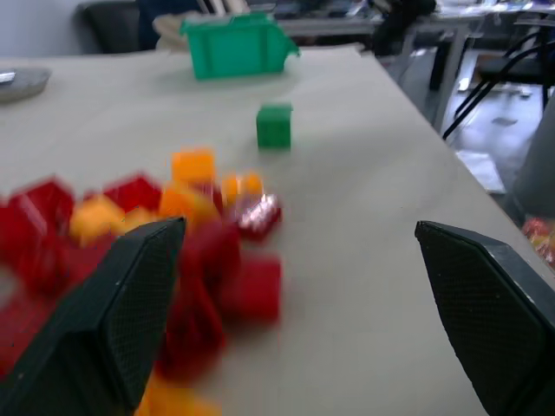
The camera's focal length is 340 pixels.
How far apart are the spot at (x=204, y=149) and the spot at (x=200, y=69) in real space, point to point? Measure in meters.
Roughly 0.271 m in a straight line.
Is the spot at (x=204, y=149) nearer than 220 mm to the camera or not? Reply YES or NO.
NO.
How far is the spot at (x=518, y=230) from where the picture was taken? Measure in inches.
Its depth is about 9.0 in.
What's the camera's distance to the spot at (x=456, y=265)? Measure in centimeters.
Its depth is about 8.2 cm.
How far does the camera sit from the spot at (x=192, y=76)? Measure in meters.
The depth is 0.568 m.
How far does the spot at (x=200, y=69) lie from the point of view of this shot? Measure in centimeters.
54.2 cm, roughly.
